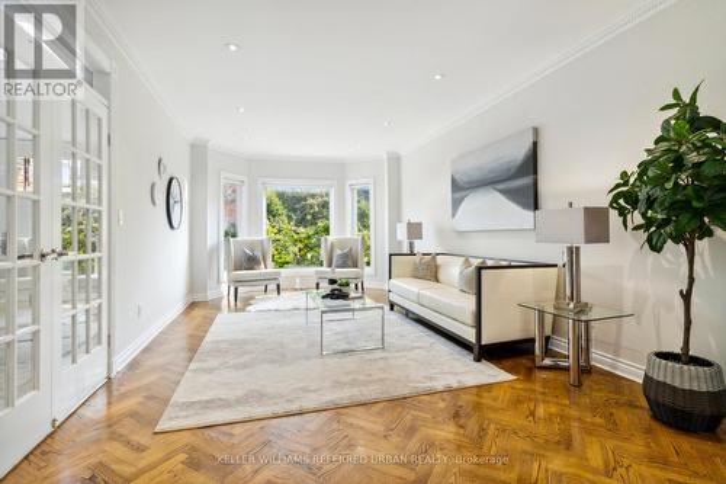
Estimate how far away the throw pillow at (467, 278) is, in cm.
372.3
